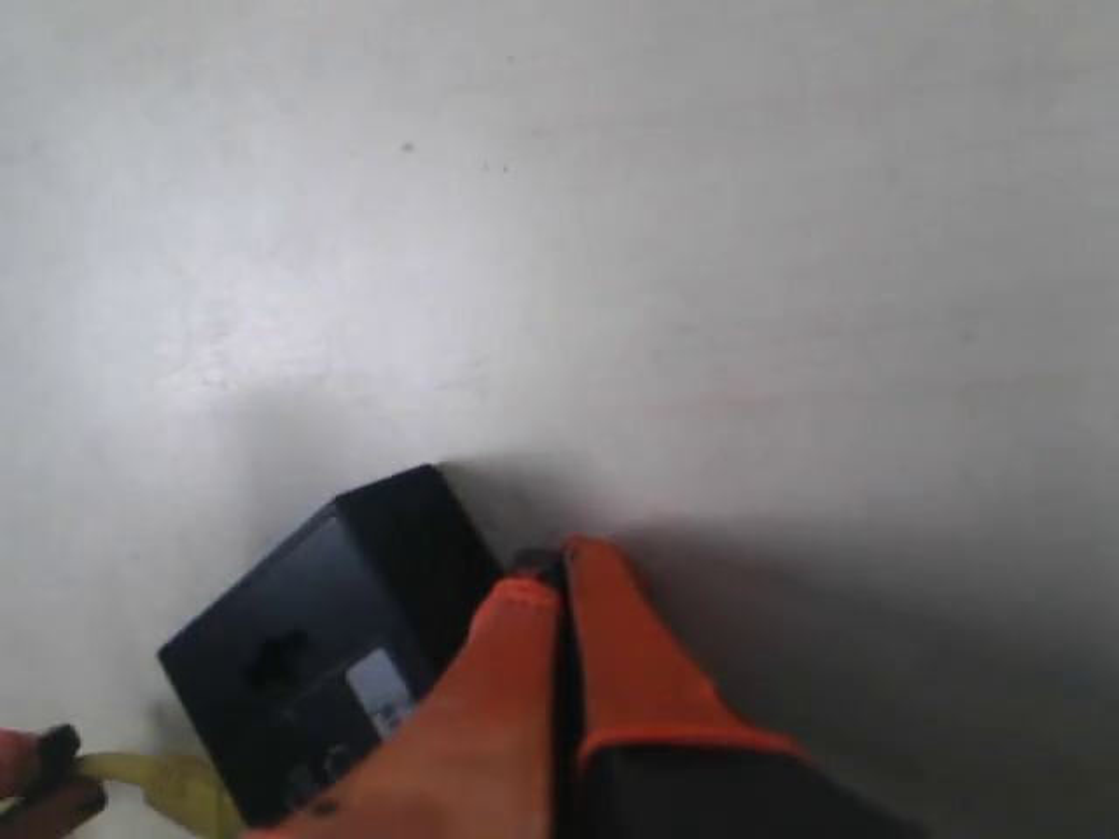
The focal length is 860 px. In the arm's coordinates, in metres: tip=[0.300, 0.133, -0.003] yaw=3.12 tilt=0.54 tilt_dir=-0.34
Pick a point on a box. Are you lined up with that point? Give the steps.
Box: at (326, 631)
Spot straight below the gripper: (617, 583)
Gap right in the picture ≈ -0.029 m
Gap up in the picture ≈ -0.002 m
Picture right, in the arm's axes = (cos(yaw), sin(yaw)) = (cos(3.12), sin(3.12)) = (-1.000, 0.022)
Picture up, in the arm's axes = (-sin(yaw), cos(yaw)) = (-0.022, -1.000)
Move = gap right * picture right + gap up * picture up = -0.029 * (-1.000, 0.022) + (-0.002) * (-0.022, -1.000) = (0.029, 0.001) m
Target = tip + move = (0.300, 0.133) + (0.029, 0.001) = (0.329, 0.134) m
Length of the move = sqrt(0.029^2 + 0.001^2) = 0.029 m
Lined up (within 0.02 m)? 0.029 >= 0.02, so no
